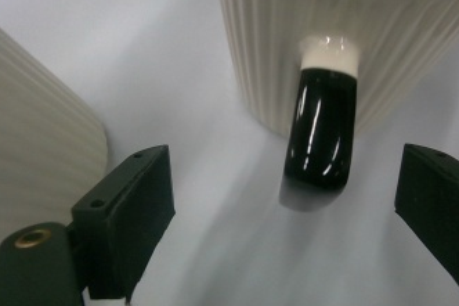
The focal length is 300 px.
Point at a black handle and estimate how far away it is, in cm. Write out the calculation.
Location: (317, 161)
Edge pixels: (313, 185), (334, 71)
Size in the image = √((334 − 313)² + (185 − 71)²) = 116 px
Real size ≈ 2.7 cm
Distance from the camera = focal length × real size ÷ size in the image = 300 × 2.7 ÷ 116 = 7.0 cm
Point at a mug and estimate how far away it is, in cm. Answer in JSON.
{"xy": [338, 39], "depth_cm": 7.4}
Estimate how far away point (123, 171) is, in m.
0.08
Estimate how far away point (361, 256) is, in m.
0.13
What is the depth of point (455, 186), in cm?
7.0
